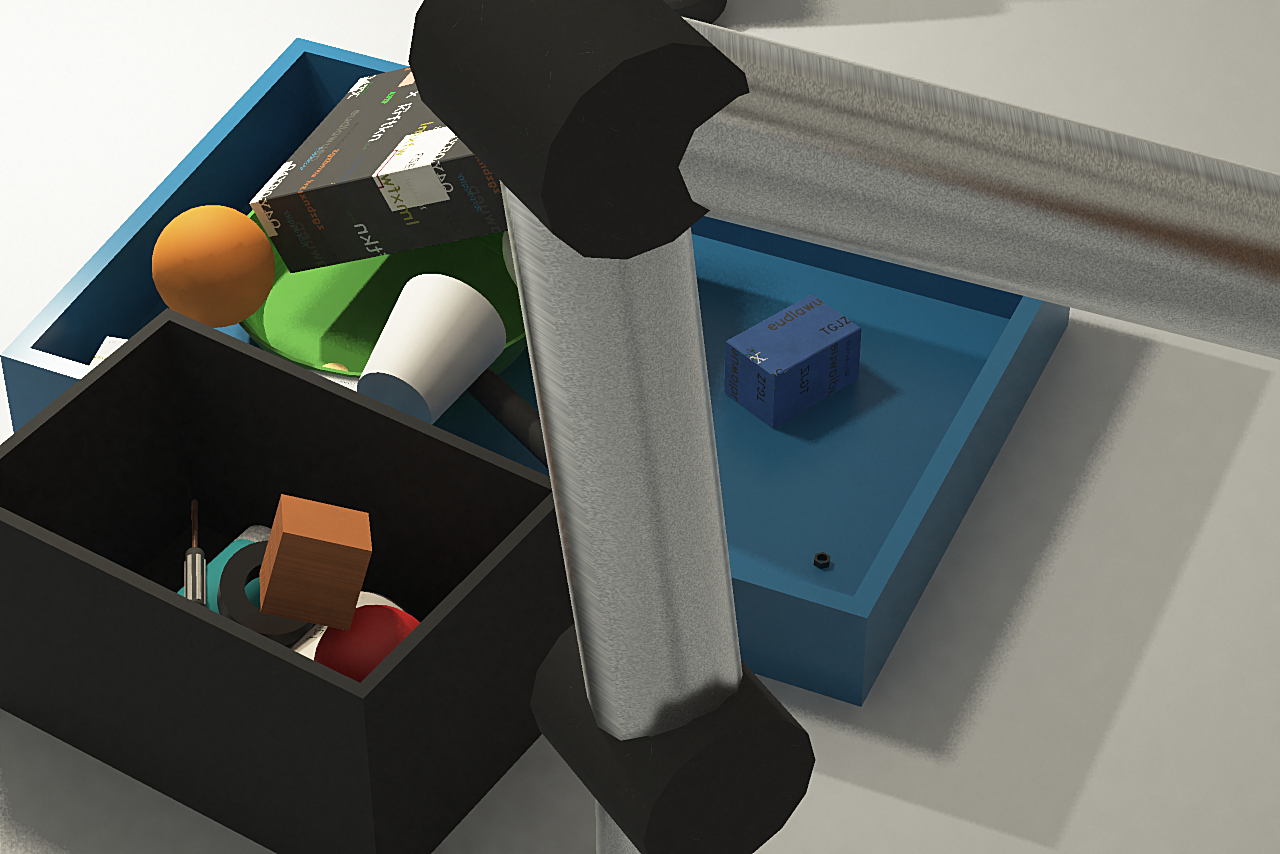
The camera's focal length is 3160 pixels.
### How far is the box near [792, 360] to the cube near [315, 562] (meters)?
0.45 meters

### How far do you reckon the screwdriver near [195, 565] is from the cup near [432, 347] (meters)?
0.21 meters

### Would the cube near [315, 562] be more than 4 meters from the camera in this shot? Answer yes or no.
No

### distance from camera to the cup near [432, 347] (meters)?
2.00 meters

### Depth order question: does the box near [792, 360] come after pixel [100, 39] going away from the camera? Answer yes or no.
No

